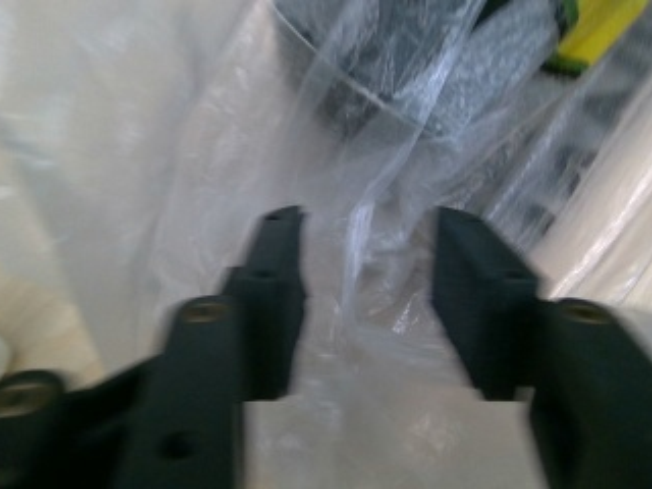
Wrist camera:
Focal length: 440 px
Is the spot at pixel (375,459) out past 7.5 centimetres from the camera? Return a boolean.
true
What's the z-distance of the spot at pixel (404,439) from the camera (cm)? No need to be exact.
13 centimetres
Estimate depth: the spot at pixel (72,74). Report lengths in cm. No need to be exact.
15 centimetres
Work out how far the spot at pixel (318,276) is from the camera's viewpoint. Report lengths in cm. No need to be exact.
12 centimetres
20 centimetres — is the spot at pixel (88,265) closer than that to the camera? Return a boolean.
true
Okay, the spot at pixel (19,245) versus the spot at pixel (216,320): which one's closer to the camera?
the spot at pixel (216,320)
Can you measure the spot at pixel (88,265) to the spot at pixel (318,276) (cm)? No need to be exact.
7 centimetres
